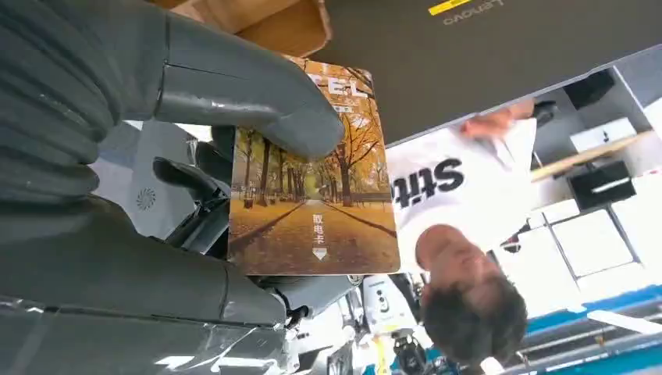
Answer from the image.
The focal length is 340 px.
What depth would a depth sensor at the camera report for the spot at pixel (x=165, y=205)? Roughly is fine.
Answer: 1.5m
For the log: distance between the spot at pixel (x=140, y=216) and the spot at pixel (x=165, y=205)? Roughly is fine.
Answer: 0.1m
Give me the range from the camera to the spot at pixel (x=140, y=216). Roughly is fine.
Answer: 1.4m
